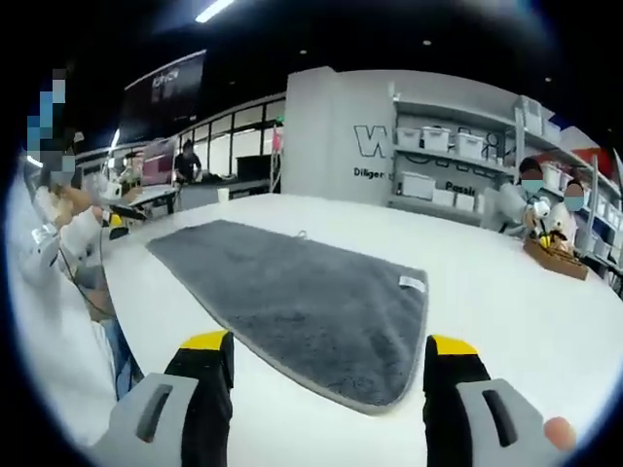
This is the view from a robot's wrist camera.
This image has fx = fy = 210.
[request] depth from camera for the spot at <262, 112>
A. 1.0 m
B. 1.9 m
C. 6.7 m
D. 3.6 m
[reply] D
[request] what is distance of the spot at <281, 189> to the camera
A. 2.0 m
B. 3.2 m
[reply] B
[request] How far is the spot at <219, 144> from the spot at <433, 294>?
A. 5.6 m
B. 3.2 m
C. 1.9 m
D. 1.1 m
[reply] A
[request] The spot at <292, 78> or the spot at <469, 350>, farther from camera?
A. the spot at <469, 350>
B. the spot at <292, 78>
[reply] B
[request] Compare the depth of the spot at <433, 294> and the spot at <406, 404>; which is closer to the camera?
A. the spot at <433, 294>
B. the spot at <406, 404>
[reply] B
